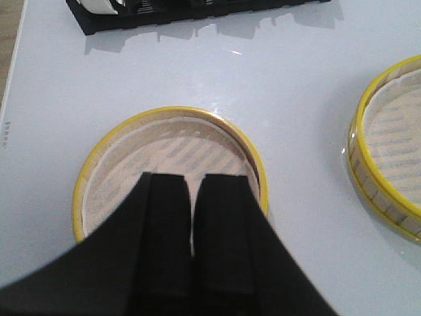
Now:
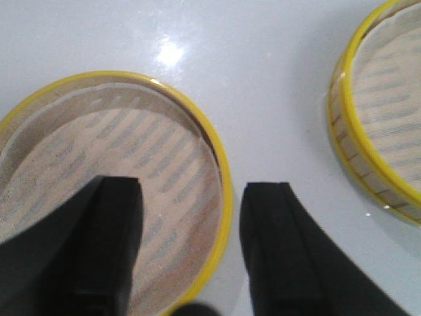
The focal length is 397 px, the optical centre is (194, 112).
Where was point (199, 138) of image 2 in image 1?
[244, 160]
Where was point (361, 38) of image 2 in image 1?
[372, 93]
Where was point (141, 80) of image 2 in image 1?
[203, 114]
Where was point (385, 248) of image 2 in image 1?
[393, 259]
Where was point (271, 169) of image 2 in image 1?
[301, 192]
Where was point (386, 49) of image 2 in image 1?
[393, 103]
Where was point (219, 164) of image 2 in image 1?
[259, 180]
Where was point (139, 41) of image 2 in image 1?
[201, 91]
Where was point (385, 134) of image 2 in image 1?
[391, 166]
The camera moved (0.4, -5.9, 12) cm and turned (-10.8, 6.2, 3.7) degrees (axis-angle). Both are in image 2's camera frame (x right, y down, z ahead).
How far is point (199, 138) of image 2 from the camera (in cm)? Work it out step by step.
Match in image 1: (244, 160)
Lens distortion: small
With the camera's turn undone = (244, 160) rotated by (10.8, -6.2, -3.7) degrees = (201, 83)
Parallax in y = 83 - 138 = -55 px
Pixels from centre = 83 - 112 = -29 px
Depth = (focal length * move down - pixels from centre * move ahead) / parallax = (397 * (-5.9) - (-29) * 12) / (-55) = (-2342.3 - (-348)) / (-55) = -1994.3 / (-55) = 36.3 cm
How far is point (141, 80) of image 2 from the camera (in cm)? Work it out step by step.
Match in image 1: (203, 114)
Lens distortion: small
With the camera's turn undone = (203, 114) rotated by (10.8, -6.2, -3.7) degrees = (157, 39)
Parallax in y = 39 - 80 = -41 px
Pixels from centre = 39 - 112 = -73 px
Depth = (focal length * move down - pixels from centre * move ahead) / parallax = (397 * (-5.9) - (-73) * 12) / (-41) = (-2342.3 - (-876)) / (-41) = -1466.3 / (-41) = 35.8 cm
